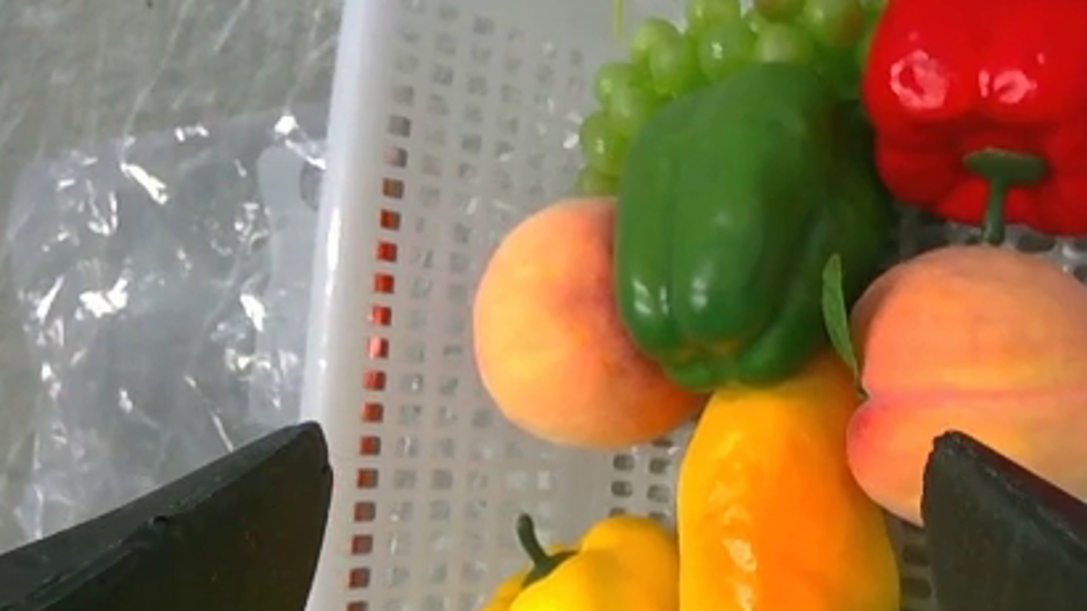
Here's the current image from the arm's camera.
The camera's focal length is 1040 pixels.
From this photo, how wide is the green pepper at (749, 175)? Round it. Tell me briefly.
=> Approximately 3 inches.
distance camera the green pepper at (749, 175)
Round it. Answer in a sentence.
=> I'd say 11 inches.
